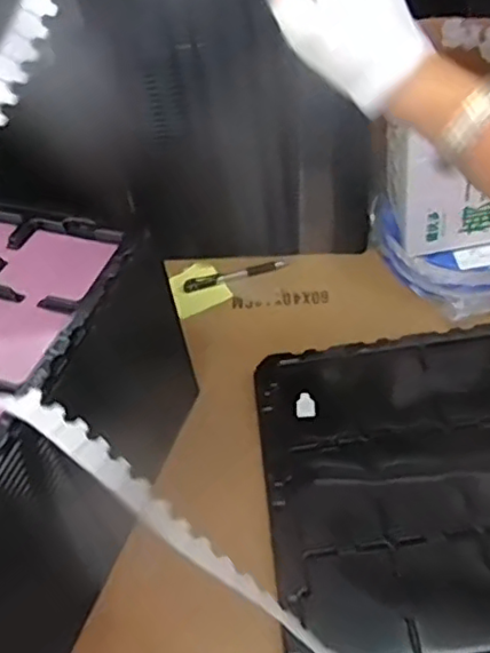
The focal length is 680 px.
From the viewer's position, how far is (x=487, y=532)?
632 millimetres

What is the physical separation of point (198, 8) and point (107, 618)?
573mm

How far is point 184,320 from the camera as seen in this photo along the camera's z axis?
85.0 centimetres

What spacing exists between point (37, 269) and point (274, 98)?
321 mm

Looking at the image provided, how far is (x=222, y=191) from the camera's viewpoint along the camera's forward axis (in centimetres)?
84.8

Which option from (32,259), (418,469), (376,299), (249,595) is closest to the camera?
(249,595)

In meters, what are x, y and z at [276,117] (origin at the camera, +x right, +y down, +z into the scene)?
(0.035, -0.237, 0.753)

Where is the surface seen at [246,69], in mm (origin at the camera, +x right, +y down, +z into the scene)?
(2, -273, 704)

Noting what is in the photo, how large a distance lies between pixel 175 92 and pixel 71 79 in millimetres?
111

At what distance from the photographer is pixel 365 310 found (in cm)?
84.4

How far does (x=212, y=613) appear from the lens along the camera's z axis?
0.615 meters

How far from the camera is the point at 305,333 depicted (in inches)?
32.88

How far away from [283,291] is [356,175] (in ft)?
0.565

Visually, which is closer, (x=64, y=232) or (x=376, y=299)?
(x=64, y=232)

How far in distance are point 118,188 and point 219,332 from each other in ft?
0.709

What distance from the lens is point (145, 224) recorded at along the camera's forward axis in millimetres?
878

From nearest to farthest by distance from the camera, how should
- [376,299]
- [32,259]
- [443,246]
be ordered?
[32,259] → [443,246] → [376,299]

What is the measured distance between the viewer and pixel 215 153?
2.634ft

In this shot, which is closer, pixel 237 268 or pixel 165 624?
pixel 165 624

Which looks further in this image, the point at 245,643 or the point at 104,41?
the point at 104,41

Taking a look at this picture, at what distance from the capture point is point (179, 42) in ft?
2.249

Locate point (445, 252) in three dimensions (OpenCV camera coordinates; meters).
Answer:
(0.230, -0.086, 0.774)

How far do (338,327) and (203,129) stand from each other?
286mm
